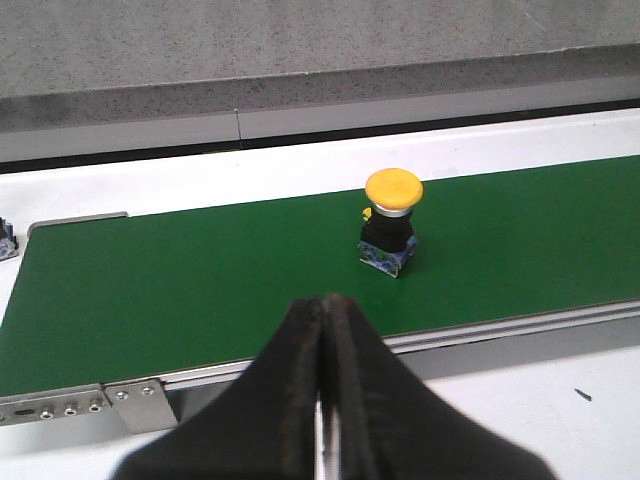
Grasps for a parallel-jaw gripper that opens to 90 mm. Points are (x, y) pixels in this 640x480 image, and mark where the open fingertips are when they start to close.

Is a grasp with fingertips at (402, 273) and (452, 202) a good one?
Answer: No

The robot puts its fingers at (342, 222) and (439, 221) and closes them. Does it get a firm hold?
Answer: Yes

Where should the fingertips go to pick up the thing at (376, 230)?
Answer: [[348, 210], [433, 221]]

